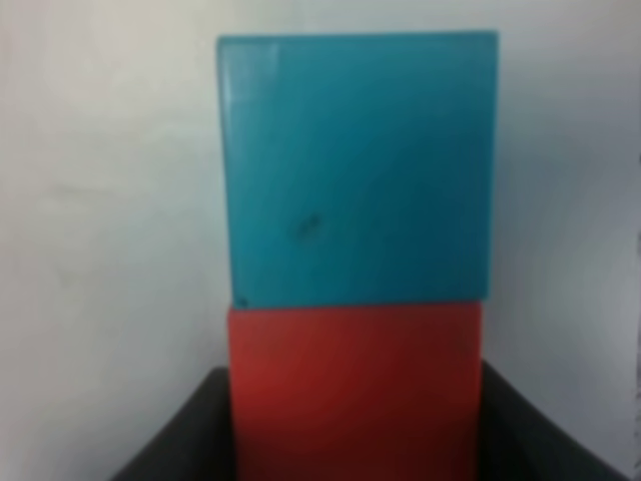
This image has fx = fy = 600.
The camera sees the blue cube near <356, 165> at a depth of 9 centimetres.
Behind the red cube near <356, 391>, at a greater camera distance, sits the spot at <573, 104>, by 4 centimetres.
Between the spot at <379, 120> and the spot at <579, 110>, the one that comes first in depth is the spot at <379, 120>.
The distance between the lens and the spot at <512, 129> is 13 centimetres.
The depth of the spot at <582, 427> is 15 centimetres.
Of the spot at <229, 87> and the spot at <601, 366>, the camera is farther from the spot at <601, 366>.
